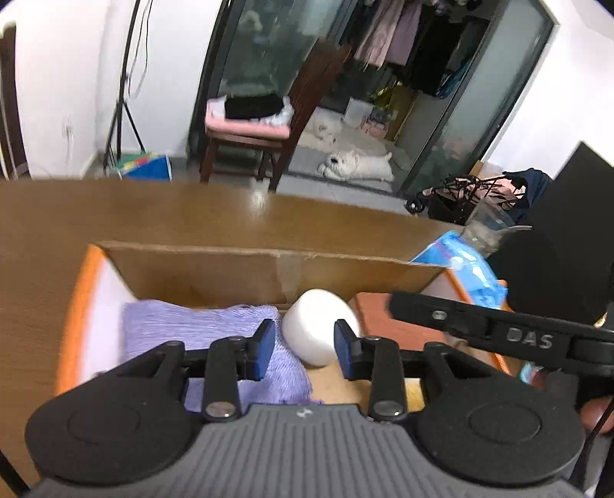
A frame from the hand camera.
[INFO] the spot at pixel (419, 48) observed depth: 2.2 metres
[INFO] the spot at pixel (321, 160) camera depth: 2.3 metres
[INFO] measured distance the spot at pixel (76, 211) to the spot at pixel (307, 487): 0.3 metres
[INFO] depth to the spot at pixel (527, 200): 1.3 metres
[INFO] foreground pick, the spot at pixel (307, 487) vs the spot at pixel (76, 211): the spot at pixel (307, 487)
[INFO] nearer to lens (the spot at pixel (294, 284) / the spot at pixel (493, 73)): the spot at pixel (294, 284)
